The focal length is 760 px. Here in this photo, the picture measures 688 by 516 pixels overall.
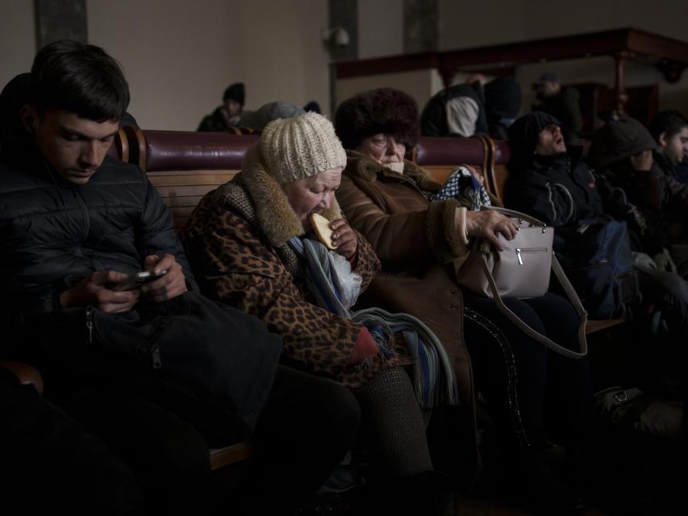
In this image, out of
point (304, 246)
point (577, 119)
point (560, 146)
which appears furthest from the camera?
point (577, 119)

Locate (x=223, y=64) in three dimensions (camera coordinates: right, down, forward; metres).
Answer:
(-1.58, -2.53, 9.94)

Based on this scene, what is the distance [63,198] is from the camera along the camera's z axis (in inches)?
67.2

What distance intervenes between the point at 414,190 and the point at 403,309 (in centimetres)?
61

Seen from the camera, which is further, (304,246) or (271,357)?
(304,246)

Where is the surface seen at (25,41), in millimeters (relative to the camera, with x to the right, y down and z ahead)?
(-3251, -2210, 7723)

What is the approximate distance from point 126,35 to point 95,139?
7.65 meters

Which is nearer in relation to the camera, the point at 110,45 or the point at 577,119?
the point at 577,119

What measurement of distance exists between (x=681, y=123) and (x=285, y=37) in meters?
7.38

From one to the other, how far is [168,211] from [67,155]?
1.17 feet

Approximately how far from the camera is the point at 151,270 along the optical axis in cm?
156

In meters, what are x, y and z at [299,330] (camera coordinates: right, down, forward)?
(-0.11, 0.17, 1.82)

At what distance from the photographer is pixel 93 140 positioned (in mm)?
1664

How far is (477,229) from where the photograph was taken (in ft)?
7.36

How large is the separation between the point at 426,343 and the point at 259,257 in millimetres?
540

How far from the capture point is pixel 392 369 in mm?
1923

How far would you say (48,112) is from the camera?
1645mm

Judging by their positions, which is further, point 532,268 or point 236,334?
point 532,268

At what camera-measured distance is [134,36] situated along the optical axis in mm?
8791

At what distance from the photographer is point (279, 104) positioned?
10.8 feet

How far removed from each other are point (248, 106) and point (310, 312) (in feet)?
28.6

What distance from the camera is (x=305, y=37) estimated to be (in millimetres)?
10994

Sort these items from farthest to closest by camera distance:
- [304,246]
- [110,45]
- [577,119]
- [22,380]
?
[110,45] > [577,119] > [304,246] > [22,380]
